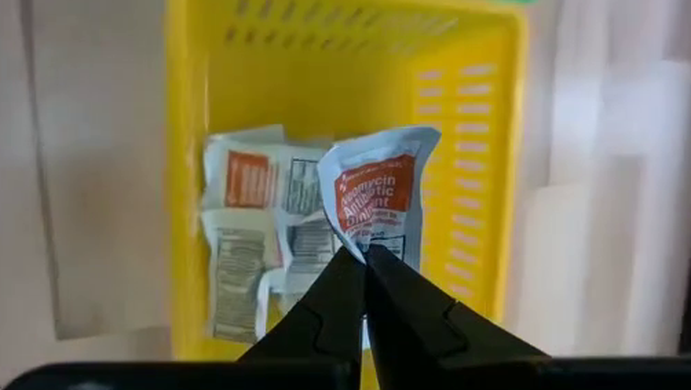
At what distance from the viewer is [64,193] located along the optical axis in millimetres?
154

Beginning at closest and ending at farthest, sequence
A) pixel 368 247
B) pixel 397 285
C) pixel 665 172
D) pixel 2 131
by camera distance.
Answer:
pixel 397 285 < pixel 368 247 < pixel 2 131 < pixel 665 172

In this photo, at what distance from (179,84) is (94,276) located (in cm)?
9.3

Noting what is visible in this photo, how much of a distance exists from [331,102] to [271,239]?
0.060 meters

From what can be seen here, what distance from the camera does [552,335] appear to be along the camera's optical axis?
26.2 cm

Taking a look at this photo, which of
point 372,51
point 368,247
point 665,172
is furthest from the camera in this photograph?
point 665,172

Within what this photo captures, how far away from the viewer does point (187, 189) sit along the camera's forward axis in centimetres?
12.0

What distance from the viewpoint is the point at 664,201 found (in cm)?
27.8

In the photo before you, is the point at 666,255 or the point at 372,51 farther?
the point at 666,255

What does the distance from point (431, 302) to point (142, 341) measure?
14.0cm

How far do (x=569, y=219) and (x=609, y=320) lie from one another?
0.257 feet

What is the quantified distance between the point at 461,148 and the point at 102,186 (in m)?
0.133

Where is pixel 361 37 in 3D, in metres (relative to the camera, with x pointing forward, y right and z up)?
(0.161, 0.006, 0.056)

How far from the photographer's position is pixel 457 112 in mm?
172

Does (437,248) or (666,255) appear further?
(666,255)

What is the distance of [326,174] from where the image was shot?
0.105 metres

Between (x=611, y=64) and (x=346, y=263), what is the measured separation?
0.729 ft

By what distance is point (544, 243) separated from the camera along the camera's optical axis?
247 millimetres

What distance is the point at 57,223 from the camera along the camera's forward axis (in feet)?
0.508

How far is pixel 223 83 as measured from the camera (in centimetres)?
16.6

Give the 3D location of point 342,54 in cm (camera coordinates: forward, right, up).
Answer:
(17.6, -0.2, 5.5)

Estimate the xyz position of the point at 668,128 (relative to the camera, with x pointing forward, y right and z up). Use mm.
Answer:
(269, 190, 39)

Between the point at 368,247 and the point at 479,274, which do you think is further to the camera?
the point at 479,274
